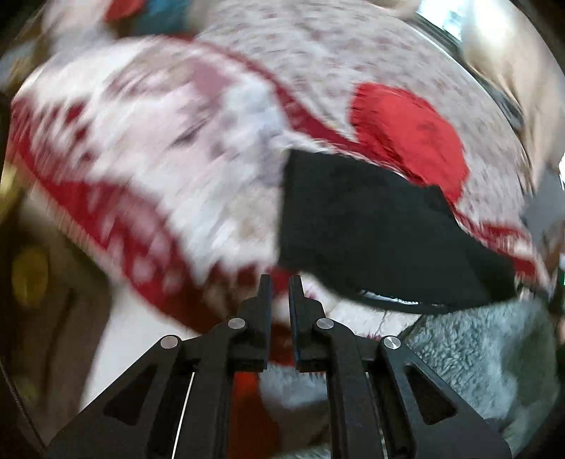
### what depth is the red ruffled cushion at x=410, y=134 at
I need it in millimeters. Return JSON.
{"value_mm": 421}

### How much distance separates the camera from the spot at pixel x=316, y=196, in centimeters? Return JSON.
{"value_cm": 19.9}

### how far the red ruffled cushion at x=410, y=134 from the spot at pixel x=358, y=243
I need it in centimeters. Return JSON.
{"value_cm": 41.2}

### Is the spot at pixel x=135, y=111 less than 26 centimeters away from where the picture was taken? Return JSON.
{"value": true}

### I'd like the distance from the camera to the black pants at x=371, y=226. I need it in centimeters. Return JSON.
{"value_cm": 20.5}

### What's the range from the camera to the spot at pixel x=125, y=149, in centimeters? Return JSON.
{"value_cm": 13.6}

